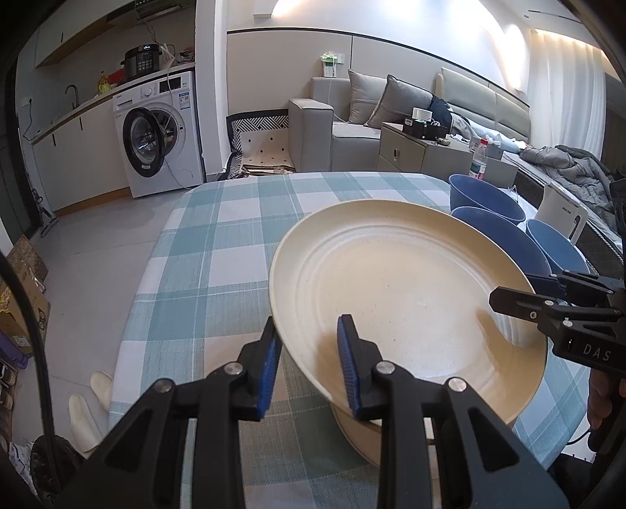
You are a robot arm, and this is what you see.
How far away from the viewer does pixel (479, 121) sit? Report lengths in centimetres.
Estimated at 181.3 centimetres.

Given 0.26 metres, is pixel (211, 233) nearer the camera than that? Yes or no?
no

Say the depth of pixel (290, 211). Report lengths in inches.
Pixel (290, 211) sits about 16.5 inches away.

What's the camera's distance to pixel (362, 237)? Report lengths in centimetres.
I'd estimate 19.5 centimetres.

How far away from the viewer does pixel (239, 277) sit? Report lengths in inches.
Pixel (239, 277) sits about 11.6 inches away.

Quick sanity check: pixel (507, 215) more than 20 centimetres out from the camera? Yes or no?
yes

